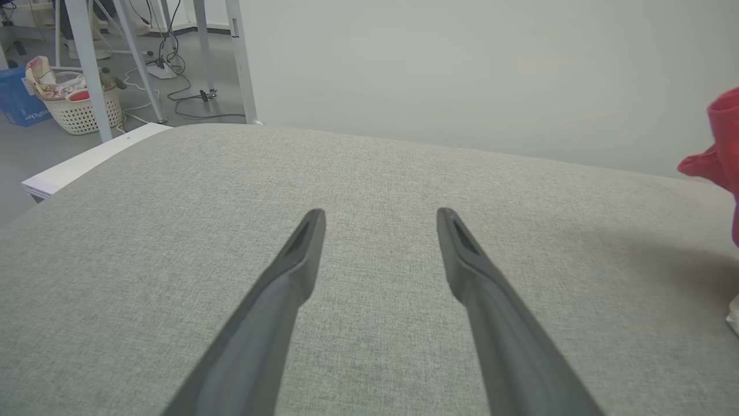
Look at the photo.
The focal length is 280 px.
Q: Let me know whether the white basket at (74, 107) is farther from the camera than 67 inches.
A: no
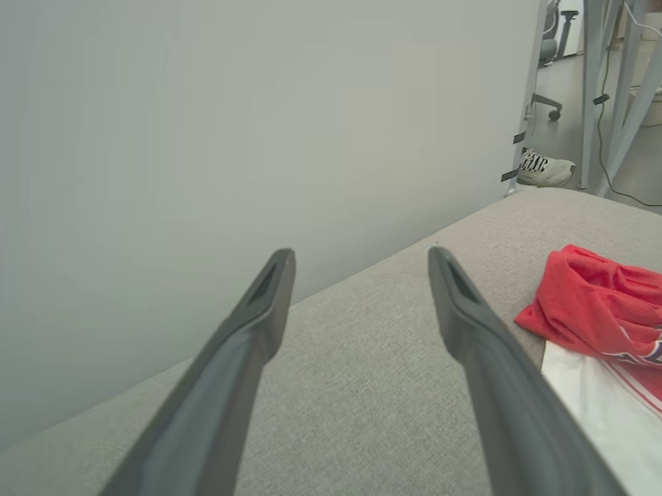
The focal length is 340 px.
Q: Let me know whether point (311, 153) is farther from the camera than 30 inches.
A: no
